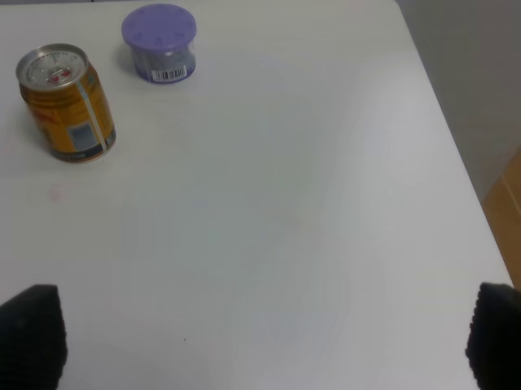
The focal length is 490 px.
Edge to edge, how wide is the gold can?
~6.5 centimetres

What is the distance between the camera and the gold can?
~41.5 centimetres

